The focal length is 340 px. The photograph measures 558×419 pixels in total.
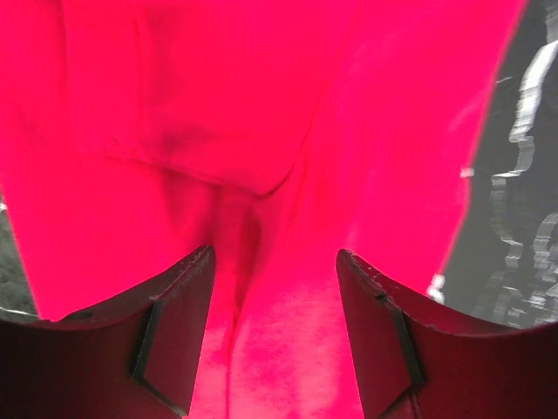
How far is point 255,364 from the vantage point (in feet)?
0.603

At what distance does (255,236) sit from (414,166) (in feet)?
0.281

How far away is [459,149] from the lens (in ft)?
0.568

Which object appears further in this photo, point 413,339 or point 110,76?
point 110,76

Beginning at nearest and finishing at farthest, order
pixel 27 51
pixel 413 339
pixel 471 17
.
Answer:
pixel 413 339, pixel 27 51, pixel 471 17

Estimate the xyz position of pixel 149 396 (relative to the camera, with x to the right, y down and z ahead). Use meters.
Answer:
(-0.030, 0.042, 0.078)

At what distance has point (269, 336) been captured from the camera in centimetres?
17.9

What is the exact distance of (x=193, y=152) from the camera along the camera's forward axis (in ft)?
0.453

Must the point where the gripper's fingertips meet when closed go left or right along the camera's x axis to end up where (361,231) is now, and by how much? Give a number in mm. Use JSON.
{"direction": "right", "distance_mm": 43}

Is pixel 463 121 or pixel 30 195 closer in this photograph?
pixel 30 195

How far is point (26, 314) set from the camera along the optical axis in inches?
5.92

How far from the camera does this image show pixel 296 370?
0.629 ft

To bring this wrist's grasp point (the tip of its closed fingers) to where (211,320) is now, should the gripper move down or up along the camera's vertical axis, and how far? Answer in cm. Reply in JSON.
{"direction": "down", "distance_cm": 3.4}

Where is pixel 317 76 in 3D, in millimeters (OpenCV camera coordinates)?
(16, -57, 141)

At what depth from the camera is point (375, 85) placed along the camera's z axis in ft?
0.493

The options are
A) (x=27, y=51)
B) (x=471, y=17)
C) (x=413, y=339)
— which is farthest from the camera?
(x=471, y=17)

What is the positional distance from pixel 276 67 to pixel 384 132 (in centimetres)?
5.9

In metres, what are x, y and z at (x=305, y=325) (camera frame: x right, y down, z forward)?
(0.013, 0.059, 0.180)

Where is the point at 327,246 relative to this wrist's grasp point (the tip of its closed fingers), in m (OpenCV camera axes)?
(0.025, -0.003, 0.017)

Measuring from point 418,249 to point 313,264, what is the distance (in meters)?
0.065

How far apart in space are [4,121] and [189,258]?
0.083 m

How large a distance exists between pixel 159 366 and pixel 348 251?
89 mm

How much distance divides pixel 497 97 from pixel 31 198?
0.715 ft

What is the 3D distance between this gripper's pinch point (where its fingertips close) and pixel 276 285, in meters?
0.023

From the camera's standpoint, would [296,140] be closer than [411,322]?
No

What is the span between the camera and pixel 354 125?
0.153m

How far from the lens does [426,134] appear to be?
16.4 cm
